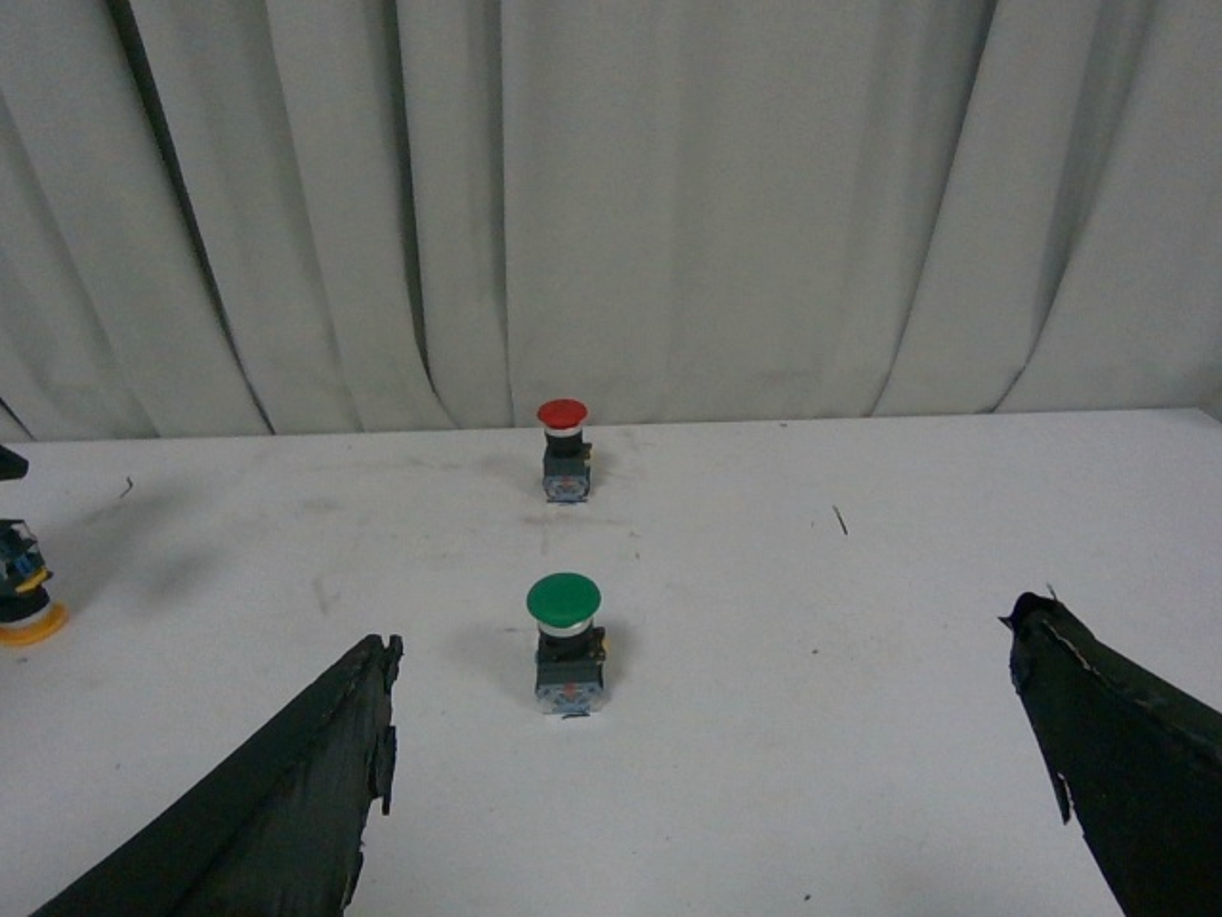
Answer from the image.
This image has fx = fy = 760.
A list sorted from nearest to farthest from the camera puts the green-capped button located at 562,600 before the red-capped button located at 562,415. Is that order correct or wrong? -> correct
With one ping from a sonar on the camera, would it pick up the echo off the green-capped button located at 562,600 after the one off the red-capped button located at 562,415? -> no
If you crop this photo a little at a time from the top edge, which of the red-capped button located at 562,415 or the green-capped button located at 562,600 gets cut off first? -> the red-capped button
